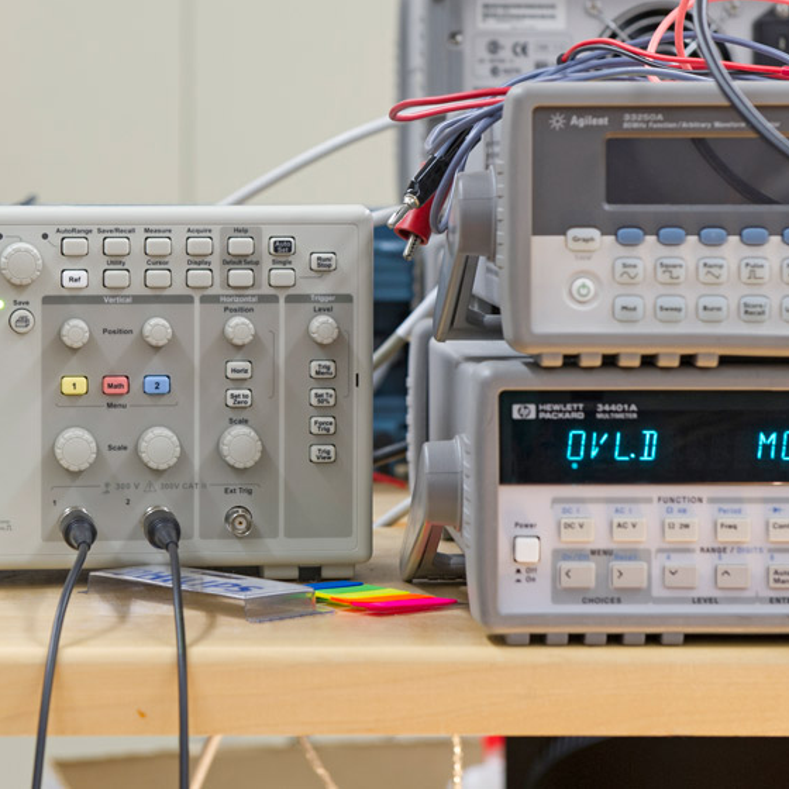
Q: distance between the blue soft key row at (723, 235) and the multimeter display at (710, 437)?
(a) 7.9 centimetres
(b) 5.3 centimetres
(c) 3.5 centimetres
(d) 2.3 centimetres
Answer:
a
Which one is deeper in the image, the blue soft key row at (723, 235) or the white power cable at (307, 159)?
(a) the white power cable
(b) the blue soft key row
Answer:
a
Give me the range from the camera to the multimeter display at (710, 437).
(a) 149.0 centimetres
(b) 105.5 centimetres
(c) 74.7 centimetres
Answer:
c
